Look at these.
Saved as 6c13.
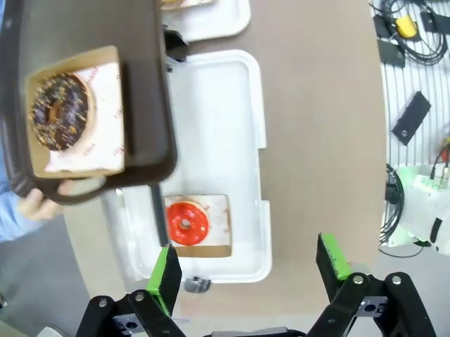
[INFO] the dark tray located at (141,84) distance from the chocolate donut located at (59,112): 10.0 centimetres
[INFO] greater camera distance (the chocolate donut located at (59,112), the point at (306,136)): the point at (306,136)
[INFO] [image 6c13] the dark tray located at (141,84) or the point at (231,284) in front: the dark tray located at (141,84)
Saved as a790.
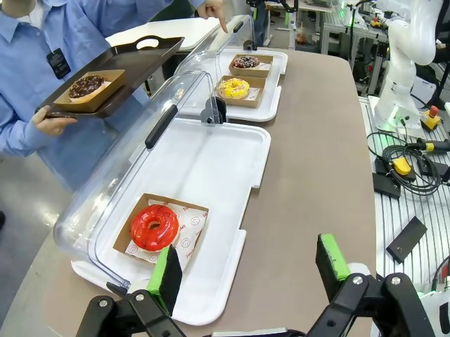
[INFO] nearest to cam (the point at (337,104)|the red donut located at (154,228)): the red donut located at (154,228)
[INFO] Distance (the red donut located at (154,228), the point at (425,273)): 67.2 centimetres
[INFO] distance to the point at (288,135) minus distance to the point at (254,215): 14.4 centimetres
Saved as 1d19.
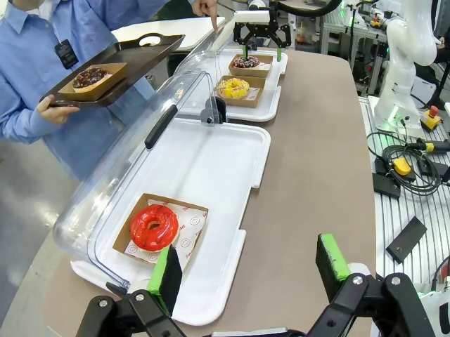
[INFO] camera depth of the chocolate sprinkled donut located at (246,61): 82.5 centimetres
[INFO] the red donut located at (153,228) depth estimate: 44.4 centimetres
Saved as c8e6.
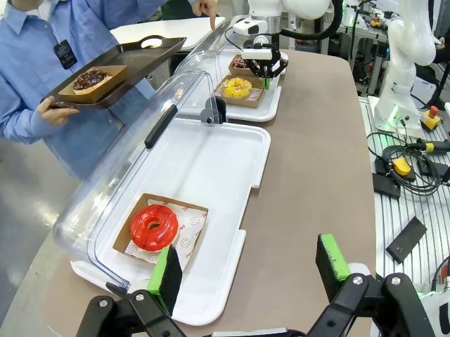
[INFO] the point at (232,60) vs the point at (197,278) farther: the point at (232,60)
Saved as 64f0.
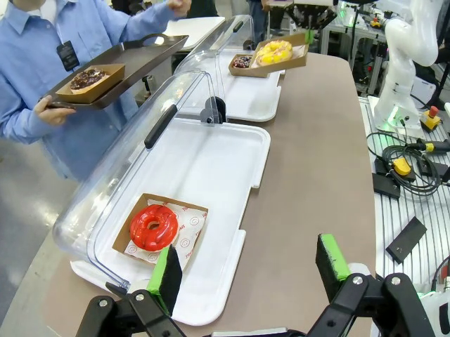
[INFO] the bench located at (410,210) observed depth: 60.5 centimetres
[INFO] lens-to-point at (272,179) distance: 53.6 centimetres
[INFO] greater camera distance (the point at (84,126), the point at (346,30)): the point at (346,30)
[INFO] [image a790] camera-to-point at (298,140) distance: 61.1 centimetres
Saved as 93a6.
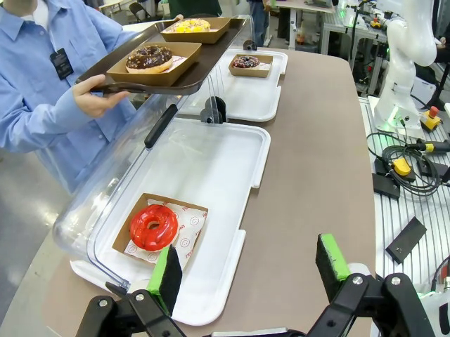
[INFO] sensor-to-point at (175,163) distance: 57.7 centimetres
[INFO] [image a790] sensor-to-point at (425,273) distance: 47.5 centimetres
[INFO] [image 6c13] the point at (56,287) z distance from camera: 181.4 centimetres
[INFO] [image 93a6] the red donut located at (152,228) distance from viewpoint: 44.6 centimetres
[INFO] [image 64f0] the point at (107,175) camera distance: 32.9 centimetres
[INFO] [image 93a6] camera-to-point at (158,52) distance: 44.1 centimetres
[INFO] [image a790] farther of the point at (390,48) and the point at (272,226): the point at (390,48)
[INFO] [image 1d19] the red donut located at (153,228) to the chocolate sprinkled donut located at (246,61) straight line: 64.9 centimetres
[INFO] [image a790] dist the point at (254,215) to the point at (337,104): 46.4 centimetres
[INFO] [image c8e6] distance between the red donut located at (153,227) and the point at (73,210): 16.8 centimetres
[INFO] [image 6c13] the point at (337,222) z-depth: 48.3 centimetres
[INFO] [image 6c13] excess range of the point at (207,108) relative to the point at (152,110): 21.6 centimetres
